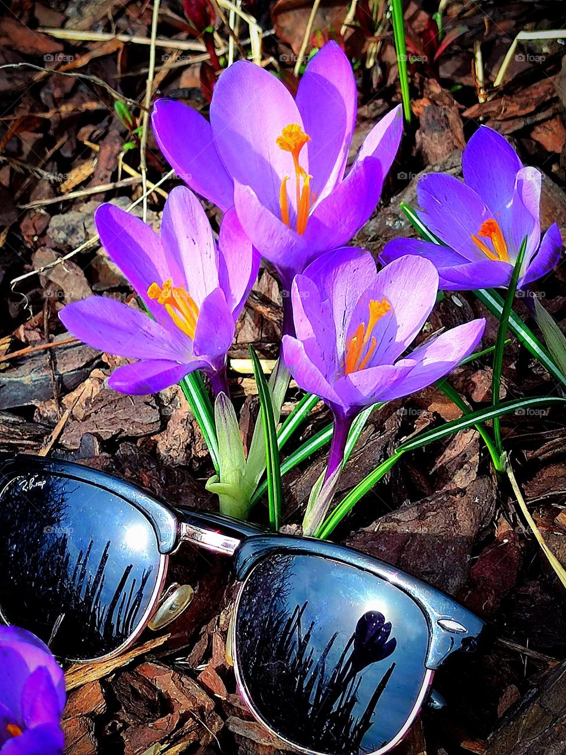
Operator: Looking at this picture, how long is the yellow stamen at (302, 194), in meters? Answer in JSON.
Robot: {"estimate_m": 0.027}
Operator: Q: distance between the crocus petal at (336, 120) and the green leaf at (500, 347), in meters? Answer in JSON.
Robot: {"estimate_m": 0.070}
